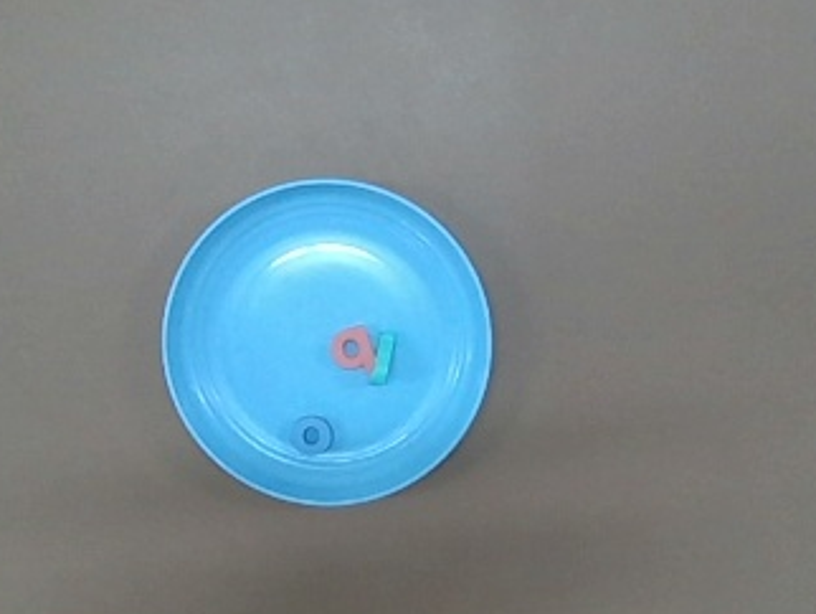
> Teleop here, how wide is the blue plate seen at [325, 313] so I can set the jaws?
It measures about 0.197 m.
